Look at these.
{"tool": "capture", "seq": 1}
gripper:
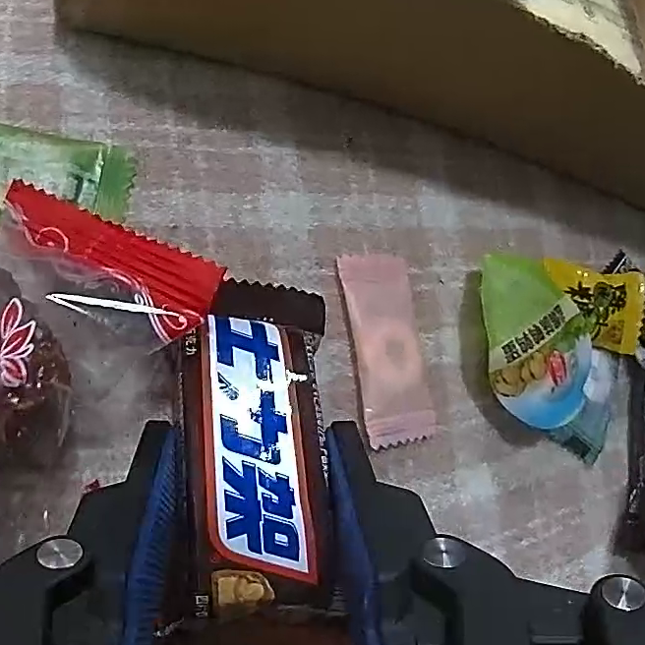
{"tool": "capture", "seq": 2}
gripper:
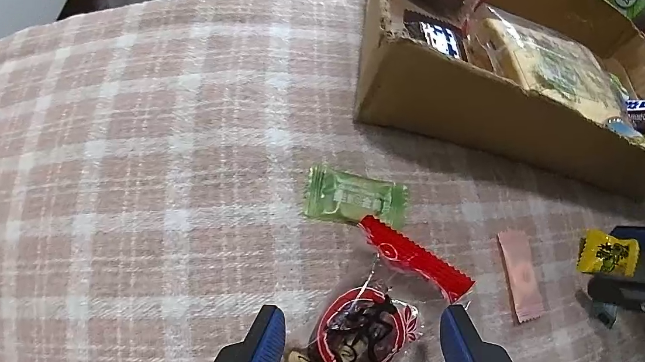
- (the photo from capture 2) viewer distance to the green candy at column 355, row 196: 16.6 centimeters
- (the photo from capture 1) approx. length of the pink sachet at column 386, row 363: 5.0 centimeters
